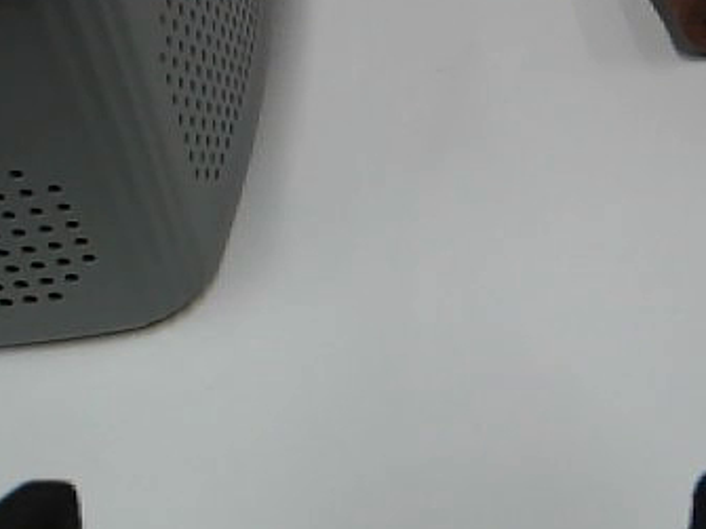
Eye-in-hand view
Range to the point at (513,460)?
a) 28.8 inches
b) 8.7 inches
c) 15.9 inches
c) 15.9 inches
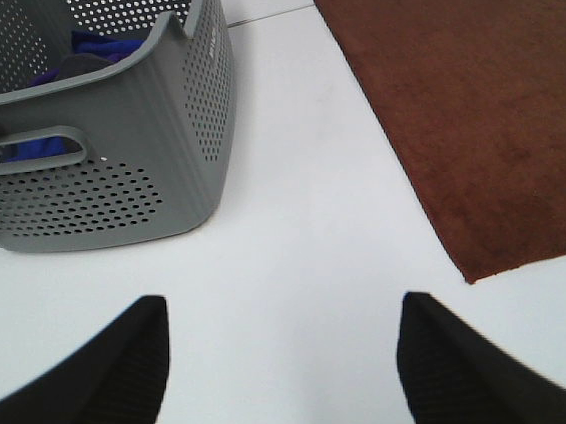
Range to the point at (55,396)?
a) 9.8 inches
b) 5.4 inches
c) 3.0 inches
c) 3.0 inches
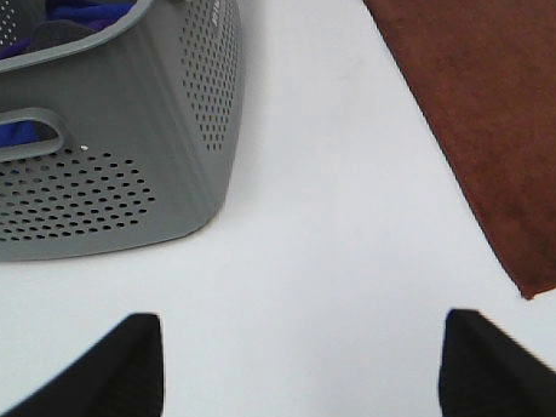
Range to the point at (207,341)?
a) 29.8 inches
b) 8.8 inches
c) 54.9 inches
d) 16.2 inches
d) 16.2 inches
